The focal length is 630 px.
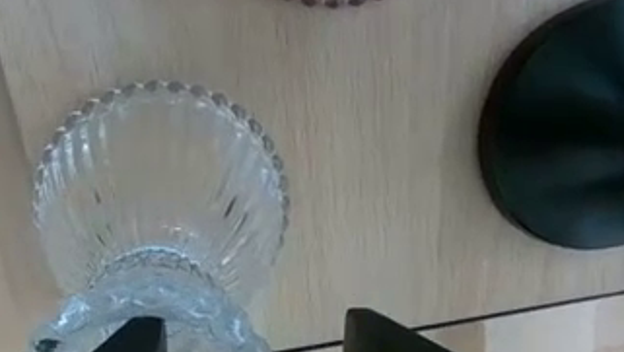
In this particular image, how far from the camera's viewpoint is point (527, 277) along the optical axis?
0.741 ft

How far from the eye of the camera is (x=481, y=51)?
202 millimetres

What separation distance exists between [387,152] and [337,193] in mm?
20

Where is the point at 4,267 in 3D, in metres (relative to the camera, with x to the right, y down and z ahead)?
(-0.110, 0.032, 0.213)

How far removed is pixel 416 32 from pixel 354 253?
70 millimetres

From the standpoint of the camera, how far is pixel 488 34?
0.660 feet

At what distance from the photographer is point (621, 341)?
0.899ft

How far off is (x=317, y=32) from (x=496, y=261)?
0.096 meters

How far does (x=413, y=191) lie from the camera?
20.9 cm

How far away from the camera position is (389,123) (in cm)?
20.2

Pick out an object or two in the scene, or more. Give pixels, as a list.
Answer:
- clear glass holder (160, 222)

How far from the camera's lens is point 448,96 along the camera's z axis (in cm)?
20.4

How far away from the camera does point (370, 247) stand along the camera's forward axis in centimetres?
21.2

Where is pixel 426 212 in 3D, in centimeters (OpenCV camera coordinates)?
(3.5, 1.2, 21.2)

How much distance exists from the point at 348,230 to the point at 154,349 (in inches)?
5.03
